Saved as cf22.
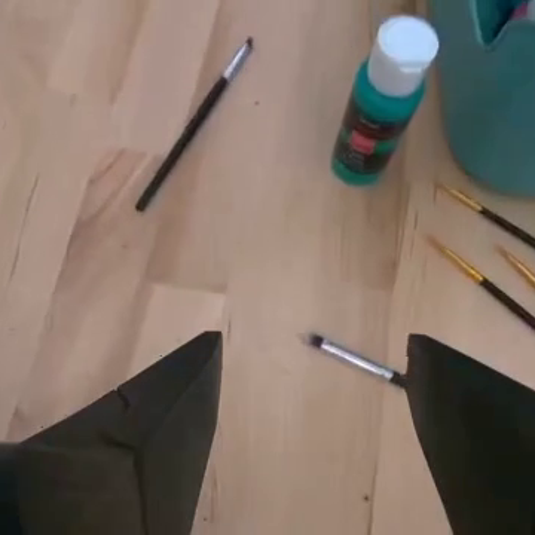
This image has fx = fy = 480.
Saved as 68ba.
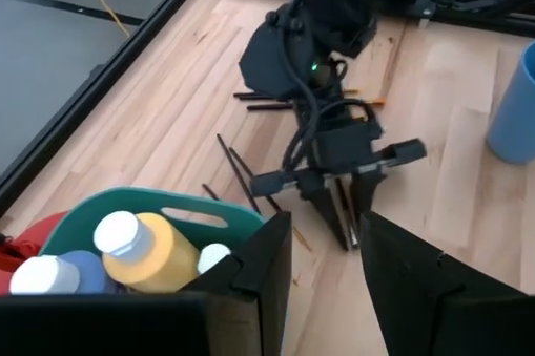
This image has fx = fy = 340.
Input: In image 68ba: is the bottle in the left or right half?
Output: Left.
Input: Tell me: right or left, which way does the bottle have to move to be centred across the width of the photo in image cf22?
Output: Left.
